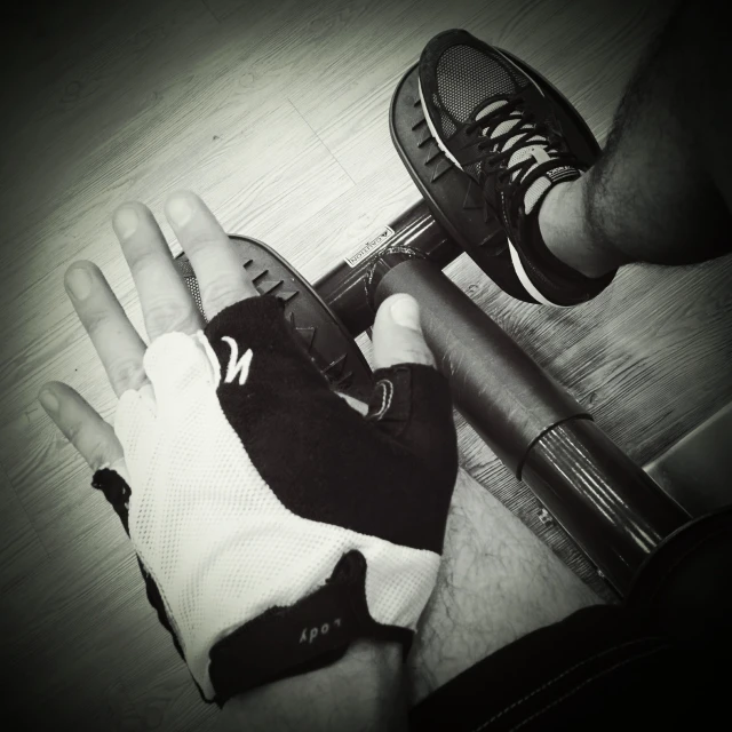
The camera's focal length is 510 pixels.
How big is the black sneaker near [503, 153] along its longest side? It measures roughly 23.9 cm.
